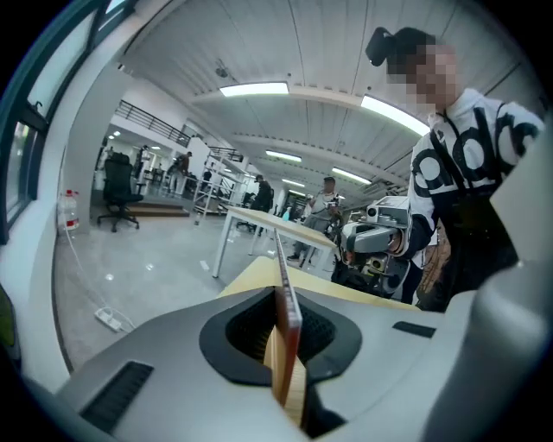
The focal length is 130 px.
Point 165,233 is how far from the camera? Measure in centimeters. Approximately 161 cm
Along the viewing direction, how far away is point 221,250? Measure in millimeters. Approximately 1177 mm
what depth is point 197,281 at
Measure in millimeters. Approximately 1046 mm
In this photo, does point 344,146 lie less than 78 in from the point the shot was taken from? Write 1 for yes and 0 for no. 0
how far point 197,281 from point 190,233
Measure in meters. Approximately 1.24 m
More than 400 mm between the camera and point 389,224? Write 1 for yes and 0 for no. 0
